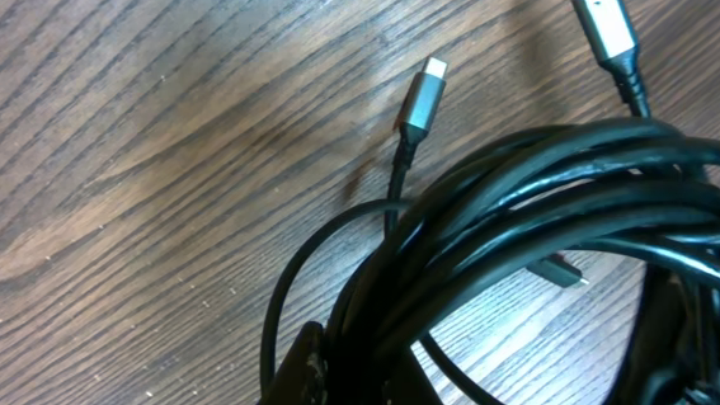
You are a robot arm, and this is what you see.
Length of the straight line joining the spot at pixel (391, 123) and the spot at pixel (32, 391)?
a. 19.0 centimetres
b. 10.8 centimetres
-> a.
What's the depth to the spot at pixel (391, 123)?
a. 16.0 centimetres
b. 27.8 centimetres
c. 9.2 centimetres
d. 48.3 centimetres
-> a.
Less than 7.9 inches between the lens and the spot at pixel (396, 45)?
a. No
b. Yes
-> b.
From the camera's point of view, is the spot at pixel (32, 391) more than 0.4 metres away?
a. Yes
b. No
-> b.
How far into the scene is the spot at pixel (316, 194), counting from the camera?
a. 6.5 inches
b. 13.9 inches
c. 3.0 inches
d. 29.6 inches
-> a.
